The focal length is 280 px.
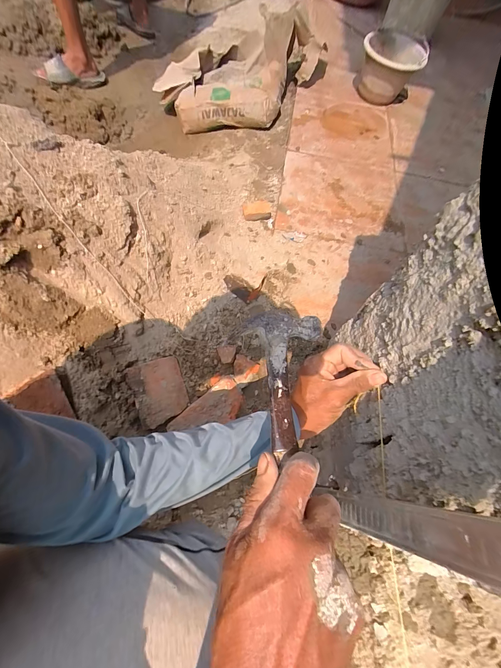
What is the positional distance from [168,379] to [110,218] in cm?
32.4

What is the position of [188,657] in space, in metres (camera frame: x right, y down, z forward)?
(-0.050, 0.263, 0.231)

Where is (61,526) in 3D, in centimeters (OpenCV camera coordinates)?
(-17.9, 18.3, 27.0)

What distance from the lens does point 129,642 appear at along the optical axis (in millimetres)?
236

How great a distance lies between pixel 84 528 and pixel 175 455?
0.346ft

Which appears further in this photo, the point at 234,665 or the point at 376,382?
the point at 376,382

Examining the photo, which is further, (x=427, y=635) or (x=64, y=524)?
(x=427, y=635)

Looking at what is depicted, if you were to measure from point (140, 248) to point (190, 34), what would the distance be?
226.4cm

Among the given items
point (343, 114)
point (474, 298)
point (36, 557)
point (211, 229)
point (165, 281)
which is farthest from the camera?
point (343, 114)

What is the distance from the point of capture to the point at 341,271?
0.806m

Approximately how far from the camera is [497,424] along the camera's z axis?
0.192m

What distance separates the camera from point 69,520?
0.891 feet

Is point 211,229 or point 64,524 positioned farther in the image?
point 211,229

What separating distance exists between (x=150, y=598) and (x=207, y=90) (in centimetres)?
157.0

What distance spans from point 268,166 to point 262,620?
1.195 metres

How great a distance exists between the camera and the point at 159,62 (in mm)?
1946

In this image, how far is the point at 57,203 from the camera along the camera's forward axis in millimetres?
483

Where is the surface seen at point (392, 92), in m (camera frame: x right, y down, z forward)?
(0.626, -1.062, 1.254)

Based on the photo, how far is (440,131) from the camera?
129.5cm

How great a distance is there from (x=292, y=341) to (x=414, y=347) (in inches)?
14.68

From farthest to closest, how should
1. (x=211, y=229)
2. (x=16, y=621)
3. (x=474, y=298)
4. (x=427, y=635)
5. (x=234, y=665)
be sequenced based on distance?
(x=211, y=229) → (x=427, y=635) → (x=16, y=621) → (x=474, y=298) → (x=234, y=665)

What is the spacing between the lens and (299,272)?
2.562 feet

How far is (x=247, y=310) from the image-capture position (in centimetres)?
66.2
